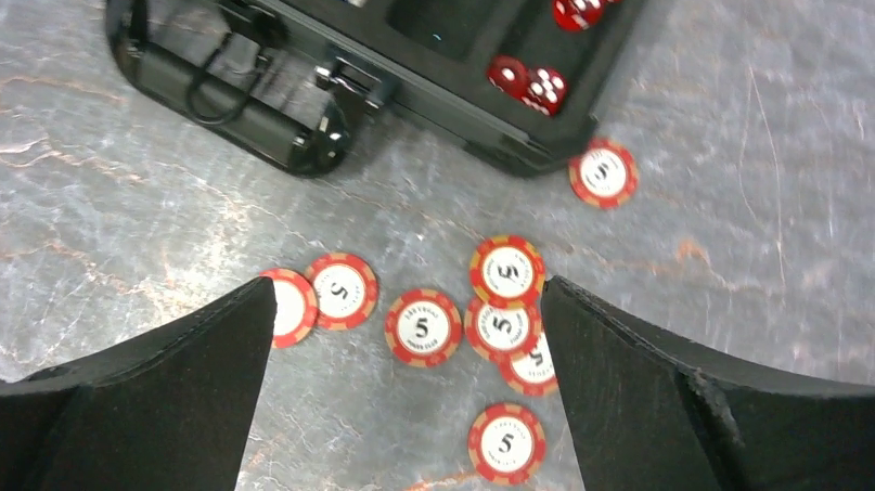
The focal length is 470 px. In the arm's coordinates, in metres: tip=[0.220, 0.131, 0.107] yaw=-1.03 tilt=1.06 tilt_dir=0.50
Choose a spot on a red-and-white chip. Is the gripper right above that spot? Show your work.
Red-and-white chip: pixel (423, 327)
Spot straight below the gripper: (395, 296)
Gap right in the picture ≈ 0.014 m
Gap up in the picture ≈ -0.015 m
Picture right, in the arm's axes = (cos(yaw), sin(yaw)) = (cos(-1.03), sin(-1.03)) = (0.515, -0.857)
Picture up, in the arm's axes = (-sin(yaw), cos(yaw)) = (0.857, 0.515)
Move = gap right * picture right + gap up * picture up = 0.014 * (0.515, -0.857) + (-0.015) * (0.857, 0.515) = (-0.006, -0.020) m
New position = tip + move = (0.220, 0.131) + (-0.006, -0.020) = (0.214, 0.111) m
Length of the move = sqrt((-0.006)^2 + (-0.020)^2) = 0.021 m
Lined up (within 0.02 m)? 0.021 >= 0.02, so no
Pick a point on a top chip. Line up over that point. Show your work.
Top chip: pixel (505, 263)
Spot straight below the gripper: (395, 296)
Gap right in the picture ≈ 0.057 m
Gap up in the picture ≈ 0.017 m
Picture right, in the arm's axes = (cos(yaw), sin(yaw)) = (cos(-1.03), sin(-1.03)) = (0.515, -0.857)
Picture up, in the arm's axes = (-sin(yaw), cos(yaw)) = (0.857, 0.515)
Move = gap right * picture right + gap up * picture up = 0.057 * (0.515, -0.857) + 0.017 * (0.857, 0.515) = (0.044, -0.040) m
New position = tip + move = (0.220, 0.131) + (0.044, -0.040) = (0.264, 0.091) m
Length of the move = sqrt(0.044^2 + (-0.040)^2) = 0.059 m
Lined up to begin with (within 0.02 m)? 0.059 >= 0.02, so no
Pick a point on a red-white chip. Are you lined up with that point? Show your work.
Red-white chip: pixel (295, 296)
Spot straight below the gripper: (395, 296)
Gap right in the picture ≈ -0.051 m
Gap up in the picture ≈ -0.001 m
Picture right, in the arm's axes = (cos(yaw), sin(yaw)) = (cos(-1.03), sin(-1.03)) = (0.515, -0.857)
Picture up, in the arm's axes = (-sin(yaw), cos(yaw)) = (0.857, 0.515)
Move = gap right * picture right + gap up * picture up = -0.051 * (0.515, -0.857) + (-0.001) * (0.857, 0.515) = (-0.027, 0.043) m
New position = tip + move = (0.220, 0.131) + (-0.027, 0.043) = (0.193, 0.174) m
Length of the move = sqrt((-0.027)^2 + 0.043^2) = 0.051 m
Lined up (within 0.02 m)? 0.051 >= 0.02, so no
